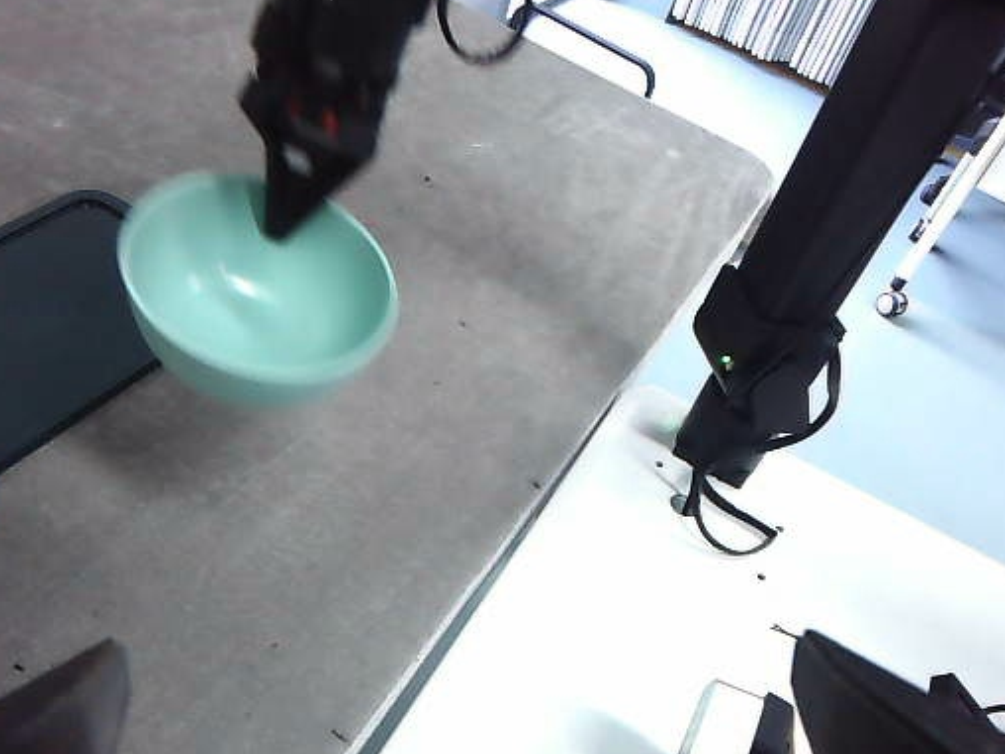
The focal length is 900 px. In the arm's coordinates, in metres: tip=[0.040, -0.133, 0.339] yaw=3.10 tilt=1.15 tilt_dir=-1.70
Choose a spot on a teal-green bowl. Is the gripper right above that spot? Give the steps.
Teal-green bowl: pixel (262, 323)
Going straight down, the gripper lands: below the image
Offset right in the image ≈ -0.076 m
Offset up in the image ≈ 0.347 m
Image right, in the arm's axes = (cos(yaw), sin(yaw)) = (cos(3.10), sin(3.10)) = (-0.999, 0.042)
Image up, in the arm's axes = (-sin(yaw), cos(yaw)) = (-0.042, -0.999)
Move = offset right × image right + offset up × image up = -0.076 × (-0.999, 0.042) + 0.347 × (-0.042, -0.999) = (0.061, -0.350) m
New position = tip + move = (0.040, -0.133) + (0.061, -0.350) = (0.101, -0.483) m
Length of the move = √(0.061² + (-0.350)²) = 0.355 m
Lined up (within 0.02 m)? 0.355 ≥ 0.02, so no
